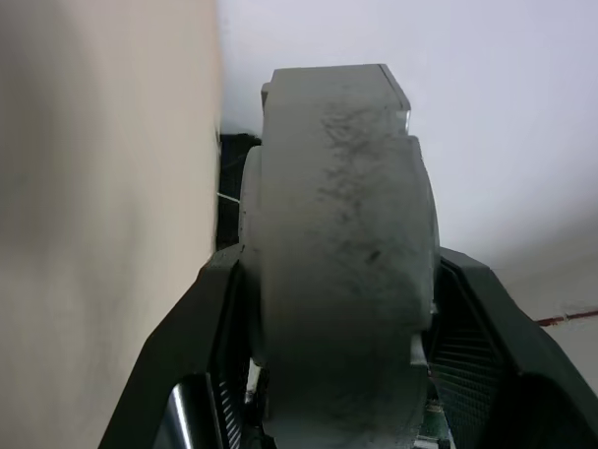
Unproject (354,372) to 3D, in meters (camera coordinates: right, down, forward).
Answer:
(0.010, 0.027, 0.071)

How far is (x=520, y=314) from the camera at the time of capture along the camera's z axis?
0.066 meters

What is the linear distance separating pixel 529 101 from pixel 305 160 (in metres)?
0.924

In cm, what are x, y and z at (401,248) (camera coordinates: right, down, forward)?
(1.9, 0.4, 7.0)

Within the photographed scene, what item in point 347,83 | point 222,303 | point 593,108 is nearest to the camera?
point 222,303

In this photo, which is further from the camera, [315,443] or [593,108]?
[593,108]

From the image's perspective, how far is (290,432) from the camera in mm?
79

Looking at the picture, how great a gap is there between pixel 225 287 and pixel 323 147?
0.034 m

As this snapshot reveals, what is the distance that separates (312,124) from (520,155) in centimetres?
99.4

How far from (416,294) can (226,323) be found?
1.32 inches

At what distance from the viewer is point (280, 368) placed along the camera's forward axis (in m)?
0.071

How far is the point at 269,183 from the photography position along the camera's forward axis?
0.076 meters

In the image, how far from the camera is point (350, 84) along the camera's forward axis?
3.76 inches

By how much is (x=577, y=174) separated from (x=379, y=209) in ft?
3.711

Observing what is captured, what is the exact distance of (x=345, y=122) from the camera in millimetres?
83

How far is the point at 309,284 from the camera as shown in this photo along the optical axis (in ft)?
0.227

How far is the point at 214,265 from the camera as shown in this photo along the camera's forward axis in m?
0.079

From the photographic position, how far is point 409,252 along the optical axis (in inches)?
2.75

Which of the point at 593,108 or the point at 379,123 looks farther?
the point at 593,108

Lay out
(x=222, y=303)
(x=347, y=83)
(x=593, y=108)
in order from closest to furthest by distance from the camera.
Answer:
(x=222, y=303) < (x=347, y=83) < (x=593, y=108)

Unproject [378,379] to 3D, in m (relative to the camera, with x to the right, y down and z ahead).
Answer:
(0.015, 0.029, 0.072)

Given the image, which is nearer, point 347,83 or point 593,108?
point 347,83

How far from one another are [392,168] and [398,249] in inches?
0.65
